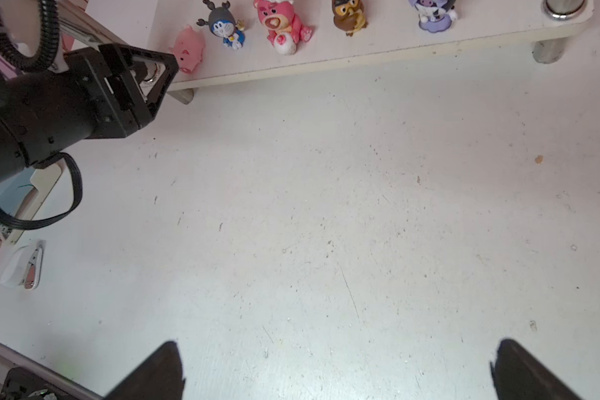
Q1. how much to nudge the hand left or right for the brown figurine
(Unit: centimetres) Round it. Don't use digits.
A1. one centimetre to the right

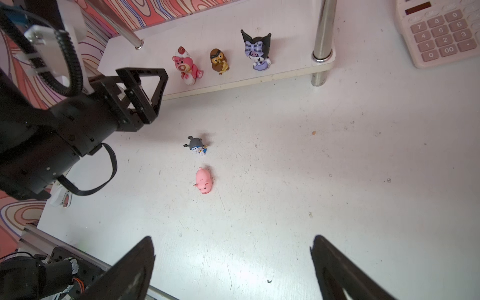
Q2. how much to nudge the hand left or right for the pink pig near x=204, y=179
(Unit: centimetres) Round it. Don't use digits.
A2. six centimetres to the left

